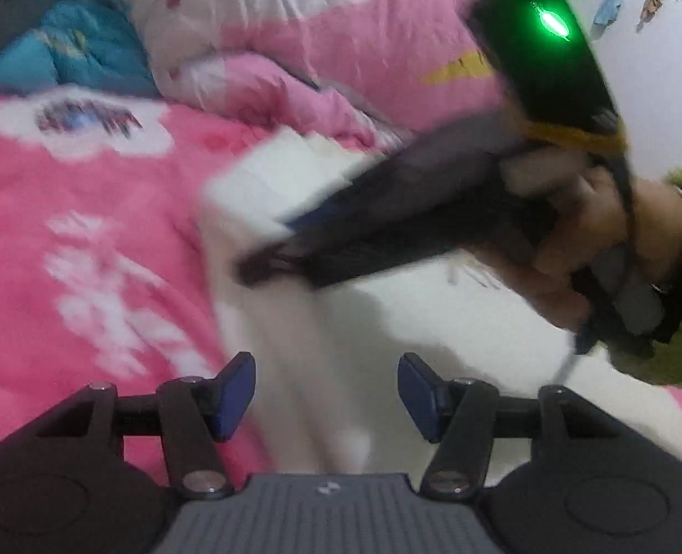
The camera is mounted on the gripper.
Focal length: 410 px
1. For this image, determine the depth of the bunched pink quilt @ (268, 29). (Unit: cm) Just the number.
49.5
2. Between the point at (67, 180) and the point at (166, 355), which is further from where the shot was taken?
point at (67, 180)
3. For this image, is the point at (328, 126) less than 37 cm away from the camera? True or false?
false
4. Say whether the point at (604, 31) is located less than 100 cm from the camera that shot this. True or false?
false
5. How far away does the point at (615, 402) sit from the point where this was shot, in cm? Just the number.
27.2
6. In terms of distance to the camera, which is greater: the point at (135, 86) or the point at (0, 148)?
point at (135, 86)
